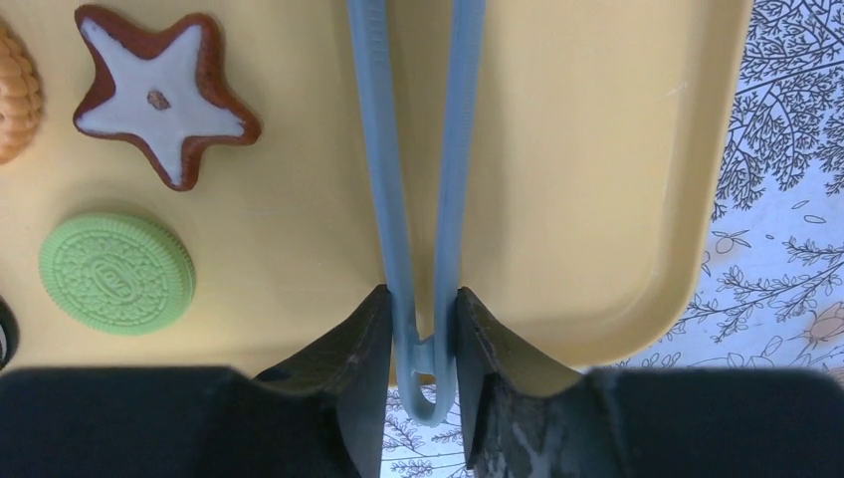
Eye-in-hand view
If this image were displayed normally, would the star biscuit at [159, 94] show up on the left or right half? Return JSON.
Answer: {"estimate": "left"}
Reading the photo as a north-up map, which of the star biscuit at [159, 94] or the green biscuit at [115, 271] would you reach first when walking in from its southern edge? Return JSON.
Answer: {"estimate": "the green biscuit"}
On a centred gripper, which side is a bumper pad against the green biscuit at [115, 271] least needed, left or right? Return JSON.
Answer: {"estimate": "right"}
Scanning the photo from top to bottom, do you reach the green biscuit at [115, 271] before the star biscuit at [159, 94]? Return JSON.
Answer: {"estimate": "no"}
